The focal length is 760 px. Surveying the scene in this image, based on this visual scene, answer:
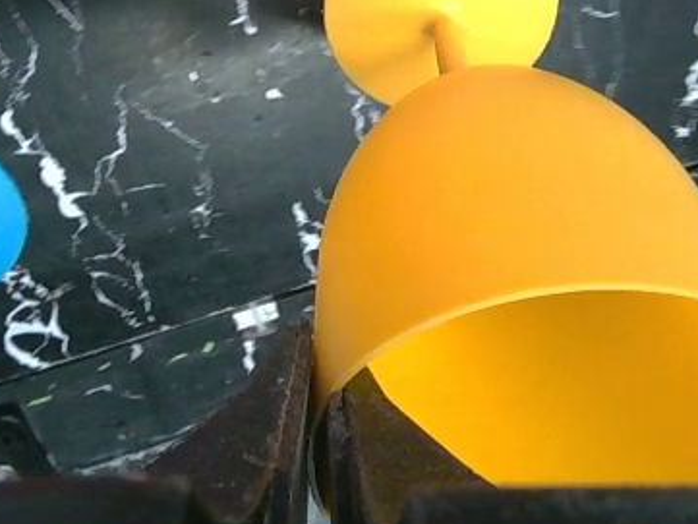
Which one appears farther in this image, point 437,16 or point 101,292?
point 101,292

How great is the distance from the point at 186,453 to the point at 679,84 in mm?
354

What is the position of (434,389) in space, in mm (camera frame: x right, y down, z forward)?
(19, 29, 173)

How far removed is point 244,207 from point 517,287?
250mm

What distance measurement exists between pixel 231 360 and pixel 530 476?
0.241 meters

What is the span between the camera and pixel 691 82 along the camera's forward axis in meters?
0.370

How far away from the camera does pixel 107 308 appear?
13.55 inches

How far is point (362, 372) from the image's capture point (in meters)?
0.112

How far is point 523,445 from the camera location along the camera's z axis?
164 mm

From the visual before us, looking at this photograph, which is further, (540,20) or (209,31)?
(209,31)

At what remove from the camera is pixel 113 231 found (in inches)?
12.85

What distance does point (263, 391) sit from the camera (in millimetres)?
103

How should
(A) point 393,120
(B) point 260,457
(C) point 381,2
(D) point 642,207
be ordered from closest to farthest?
(B) point 260,457
(D) point 642,207
(A) point 393,120
(C) point 381,2

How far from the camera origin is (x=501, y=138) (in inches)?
5.00

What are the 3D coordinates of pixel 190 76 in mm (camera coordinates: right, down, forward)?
(-64, -75, 302)

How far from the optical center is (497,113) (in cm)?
13.4

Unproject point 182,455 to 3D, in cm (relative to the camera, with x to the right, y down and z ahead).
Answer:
(-1.8, 2.1, 8.2)

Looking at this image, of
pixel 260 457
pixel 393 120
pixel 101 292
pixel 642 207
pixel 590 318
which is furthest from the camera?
pixel 101 292

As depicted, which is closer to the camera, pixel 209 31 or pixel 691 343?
pixel 691 343

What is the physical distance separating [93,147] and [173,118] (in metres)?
0.034

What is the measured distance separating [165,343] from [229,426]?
28.3cm

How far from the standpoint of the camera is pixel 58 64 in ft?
0.939

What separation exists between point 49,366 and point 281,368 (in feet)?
0.892
